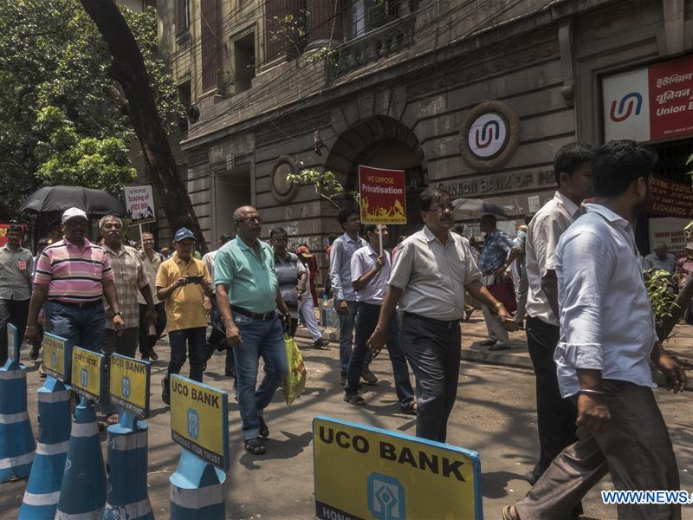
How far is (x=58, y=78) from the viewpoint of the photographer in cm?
2252

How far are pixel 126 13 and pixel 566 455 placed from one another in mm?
26837

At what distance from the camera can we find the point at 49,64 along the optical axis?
23.0 m

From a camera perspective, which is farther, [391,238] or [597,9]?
[391,238]

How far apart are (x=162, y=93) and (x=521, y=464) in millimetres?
23893

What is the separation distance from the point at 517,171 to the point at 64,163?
15.0m

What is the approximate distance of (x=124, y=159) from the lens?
2094cm

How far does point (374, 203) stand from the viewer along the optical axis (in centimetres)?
776

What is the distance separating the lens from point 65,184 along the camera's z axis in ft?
64.0

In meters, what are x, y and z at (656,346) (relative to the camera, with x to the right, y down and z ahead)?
(1.41, 0.39, 2.74)

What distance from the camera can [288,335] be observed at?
17.6 ft

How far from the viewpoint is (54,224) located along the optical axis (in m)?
7.98

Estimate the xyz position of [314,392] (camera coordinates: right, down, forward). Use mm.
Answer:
(-343, 1436, 6560)

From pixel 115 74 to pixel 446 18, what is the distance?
7.76 meters

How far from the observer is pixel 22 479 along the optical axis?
424 cm

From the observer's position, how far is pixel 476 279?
417cm

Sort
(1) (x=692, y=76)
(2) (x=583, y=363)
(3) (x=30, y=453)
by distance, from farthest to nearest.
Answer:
(1) (x=692, y=76) → (3) (x=30, y=453) → (2) (x=583, y=363)

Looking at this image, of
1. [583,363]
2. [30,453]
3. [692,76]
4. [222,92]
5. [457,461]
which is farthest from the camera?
[222,92]

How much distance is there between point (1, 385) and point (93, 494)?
6.02ft

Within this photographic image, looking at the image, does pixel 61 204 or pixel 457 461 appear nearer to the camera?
pixel 457 461

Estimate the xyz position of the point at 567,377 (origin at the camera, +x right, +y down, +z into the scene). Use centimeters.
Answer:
(88, 47, 241)

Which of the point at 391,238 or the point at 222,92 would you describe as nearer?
the point at 391,238

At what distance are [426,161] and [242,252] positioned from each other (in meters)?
10.4
